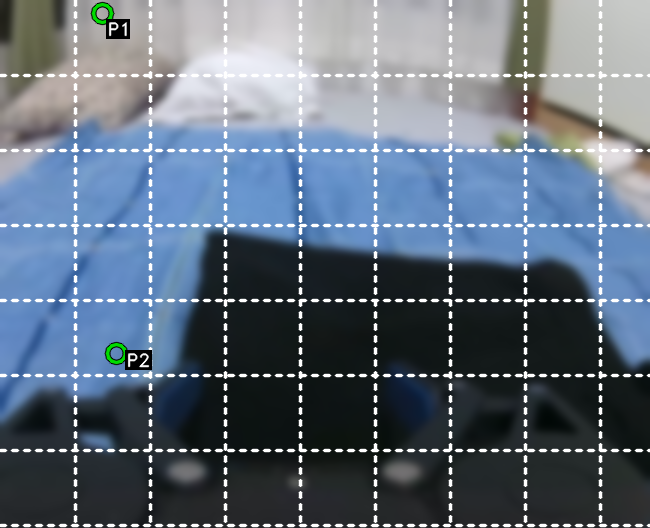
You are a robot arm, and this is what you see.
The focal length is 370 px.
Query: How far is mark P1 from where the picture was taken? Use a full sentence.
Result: Mark P1 appears at a camera distance of 1.090 meters.
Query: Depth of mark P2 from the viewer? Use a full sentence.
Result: From the viewpoint of this photo, mark P2 is 0.210 meters away.
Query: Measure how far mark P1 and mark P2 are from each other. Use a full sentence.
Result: The estimated distance from mark P2 to mark P1 is 1.647 meters.
